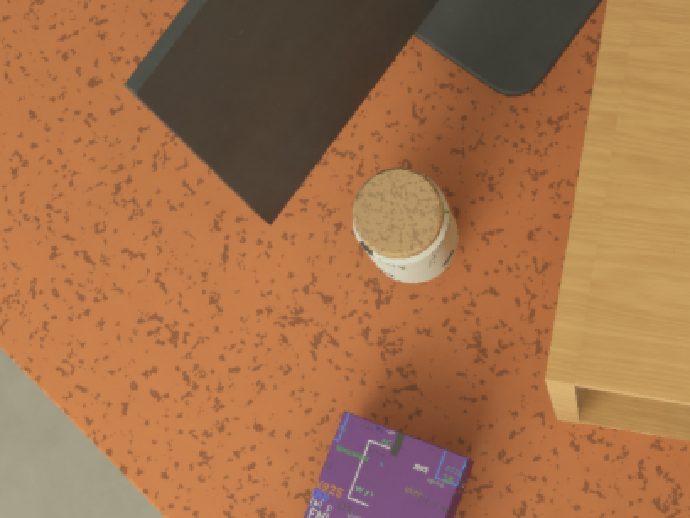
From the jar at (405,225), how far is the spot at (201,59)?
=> 1.0 feet
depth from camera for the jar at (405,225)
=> 3.8 feet
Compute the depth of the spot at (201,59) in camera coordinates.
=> 3.0 feet
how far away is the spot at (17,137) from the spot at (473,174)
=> 1.2 feet
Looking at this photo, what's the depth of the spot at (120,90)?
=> 4.4 feet
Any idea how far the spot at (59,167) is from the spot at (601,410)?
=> 1.5 feet
